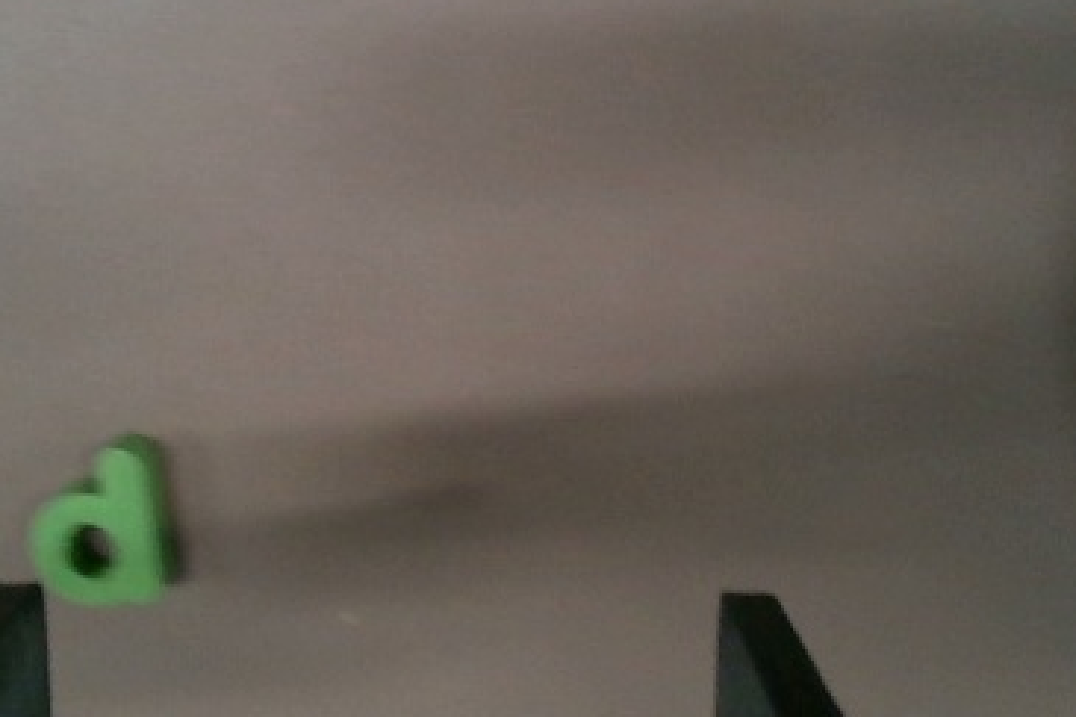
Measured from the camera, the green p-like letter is twenty-three centimetres away.
